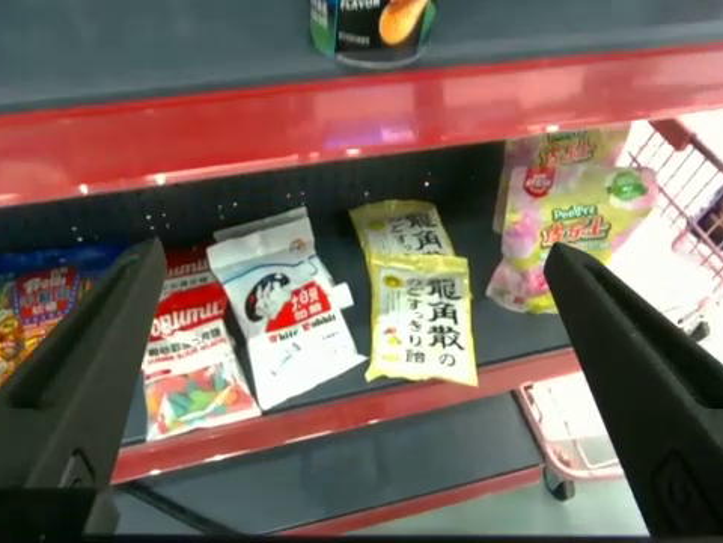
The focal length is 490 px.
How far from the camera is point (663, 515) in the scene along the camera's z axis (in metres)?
0.088

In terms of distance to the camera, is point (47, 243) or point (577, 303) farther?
point (47, 243)

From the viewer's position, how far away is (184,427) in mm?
523

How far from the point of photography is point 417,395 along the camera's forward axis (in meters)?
0.596

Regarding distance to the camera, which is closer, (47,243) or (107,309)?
(107,309)

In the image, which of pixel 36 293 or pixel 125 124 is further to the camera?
pixel 36 293

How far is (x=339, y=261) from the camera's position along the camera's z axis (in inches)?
27.27

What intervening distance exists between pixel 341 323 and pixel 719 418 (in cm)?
52.6

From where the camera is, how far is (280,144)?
24.7cm

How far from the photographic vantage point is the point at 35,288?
0.572 metres

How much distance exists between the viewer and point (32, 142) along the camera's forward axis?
21.4 centimetres

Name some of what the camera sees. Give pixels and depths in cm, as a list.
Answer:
- lower-shelf snack bags [420, 294]: 64.9 cm

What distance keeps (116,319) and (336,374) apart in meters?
0.504

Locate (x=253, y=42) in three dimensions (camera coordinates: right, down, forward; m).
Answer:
(-0.058, -0.122, 0.260)

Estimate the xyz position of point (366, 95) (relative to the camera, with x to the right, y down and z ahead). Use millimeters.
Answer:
(2, -88, 249)

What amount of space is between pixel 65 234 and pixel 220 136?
50.0 centimetres

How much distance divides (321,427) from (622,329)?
51.7cm

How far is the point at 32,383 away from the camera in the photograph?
0.077 meters
